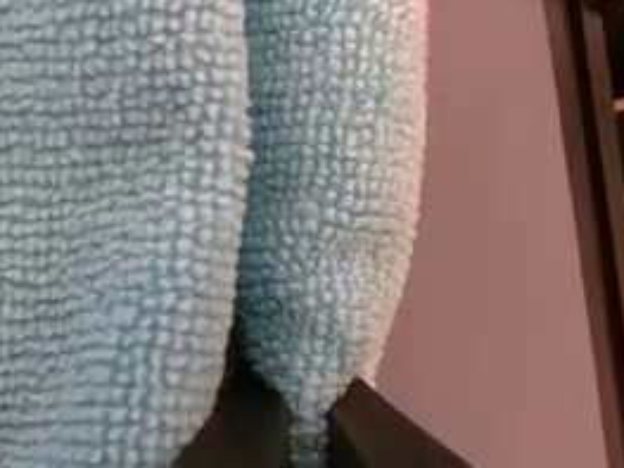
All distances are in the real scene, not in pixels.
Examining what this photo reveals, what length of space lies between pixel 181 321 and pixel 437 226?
0.065m

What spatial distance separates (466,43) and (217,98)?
0.219 feet

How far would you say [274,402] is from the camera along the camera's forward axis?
93mm

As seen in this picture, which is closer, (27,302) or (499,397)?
(27,302)

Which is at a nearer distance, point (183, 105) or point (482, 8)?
point (183, 105)

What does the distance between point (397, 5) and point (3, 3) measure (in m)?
0.053

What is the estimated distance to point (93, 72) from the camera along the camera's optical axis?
10.1cm

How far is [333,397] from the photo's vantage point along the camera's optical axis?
9.5 centimetres

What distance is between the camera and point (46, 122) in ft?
0.330

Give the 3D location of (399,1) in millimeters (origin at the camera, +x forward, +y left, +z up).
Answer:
(108, -12, 32)

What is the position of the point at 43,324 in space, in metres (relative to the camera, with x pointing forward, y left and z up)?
(0.100, 0.036, -0.012)

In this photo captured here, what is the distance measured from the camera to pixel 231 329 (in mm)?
104

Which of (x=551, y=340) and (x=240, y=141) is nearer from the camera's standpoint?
(x=240, y=141)

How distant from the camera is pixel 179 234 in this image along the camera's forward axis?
0.098 metres

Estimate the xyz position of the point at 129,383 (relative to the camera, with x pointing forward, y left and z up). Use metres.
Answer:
(0.096, 0.023, -0.019)

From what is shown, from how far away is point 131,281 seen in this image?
9.8cm

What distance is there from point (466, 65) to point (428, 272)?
4.0 cm

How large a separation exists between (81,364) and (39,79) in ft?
0.126

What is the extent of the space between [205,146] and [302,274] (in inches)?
0.83

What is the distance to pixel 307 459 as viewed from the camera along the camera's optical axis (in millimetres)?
90

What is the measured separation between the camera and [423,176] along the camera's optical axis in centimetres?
14.4
